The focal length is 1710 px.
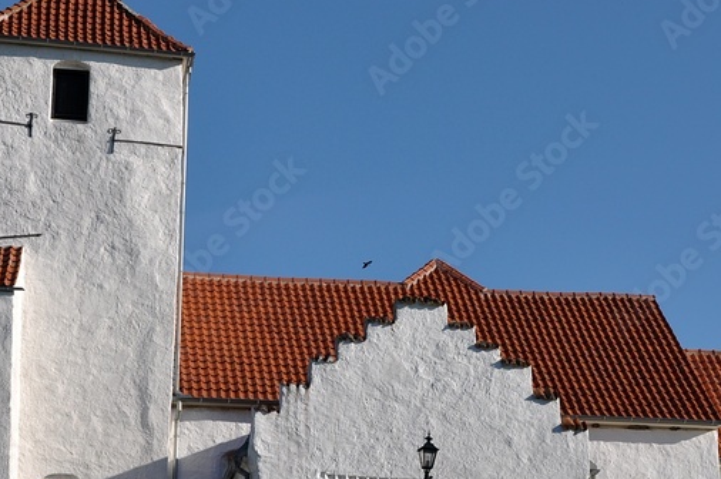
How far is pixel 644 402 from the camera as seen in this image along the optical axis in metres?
33.5

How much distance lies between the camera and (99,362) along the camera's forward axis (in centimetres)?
3147

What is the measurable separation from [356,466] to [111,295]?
5.86m

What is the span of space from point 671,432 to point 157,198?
11.0m

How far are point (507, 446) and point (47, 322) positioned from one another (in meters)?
8.77

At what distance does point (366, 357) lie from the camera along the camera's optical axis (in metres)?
30.4

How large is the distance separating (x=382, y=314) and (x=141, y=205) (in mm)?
5743

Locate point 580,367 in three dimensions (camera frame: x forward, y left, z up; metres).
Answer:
(34.53, -4.44, -2.57)

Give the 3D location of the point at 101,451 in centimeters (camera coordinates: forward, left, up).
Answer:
(3102, 470, -384)

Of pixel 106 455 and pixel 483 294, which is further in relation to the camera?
pixel 483 294

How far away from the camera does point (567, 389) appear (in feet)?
111

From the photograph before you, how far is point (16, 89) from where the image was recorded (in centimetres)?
3297

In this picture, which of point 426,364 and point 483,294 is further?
point 483,294

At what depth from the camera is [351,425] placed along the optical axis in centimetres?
2988

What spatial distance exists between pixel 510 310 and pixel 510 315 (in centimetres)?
22

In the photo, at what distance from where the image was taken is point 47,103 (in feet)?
108

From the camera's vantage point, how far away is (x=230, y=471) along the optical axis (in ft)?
99.3

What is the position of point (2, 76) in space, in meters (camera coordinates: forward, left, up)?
(32.93, 6.91, 3.15)

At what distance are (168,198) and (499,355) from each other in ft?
23.2

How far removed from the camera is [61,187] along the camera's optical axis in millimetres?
32537
